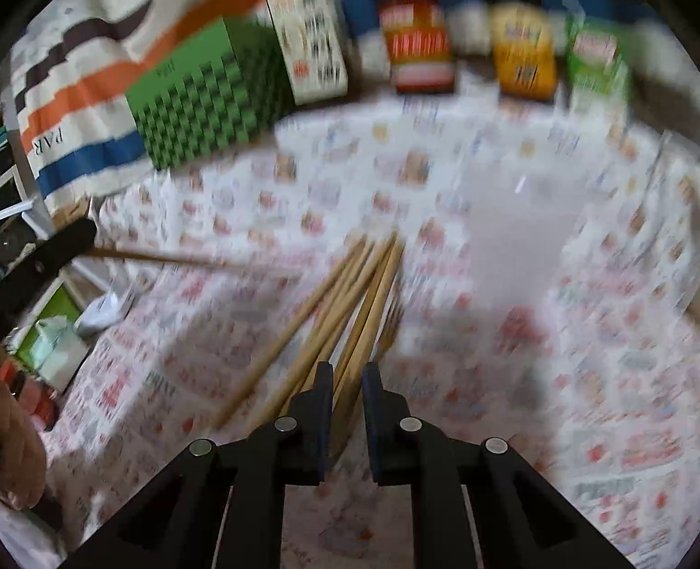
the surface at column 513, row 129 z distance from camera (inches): 7
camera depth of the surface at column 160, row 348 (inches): 9
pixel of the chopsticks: column 347, row 309
